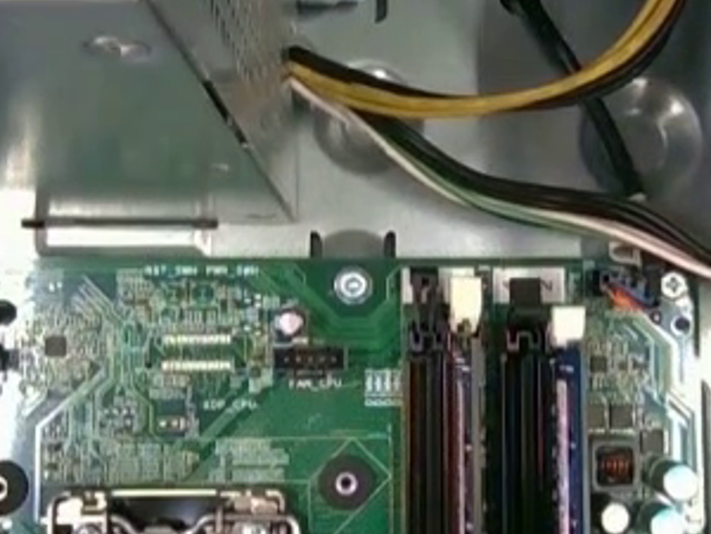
**Question:** So how far away from us is pixel 662,39 in this picture in centimetres? No need to be exact. Just the number.
**Answer:** 17

**Question:** So how far away from us is pixel 43,122 in this picture in centimetres? No need to be exact. Just the number.
**Answer:** 12

**Question:** So how far away from us is pixel 136,404 in this picture in centimetres? No need to be exact. Just the number.
**Answer:** 21

**Question:** So how far away from us is pixel 707,426 in this picture in centimetres? No need to be exact. Just the number.
**Answer:** 21

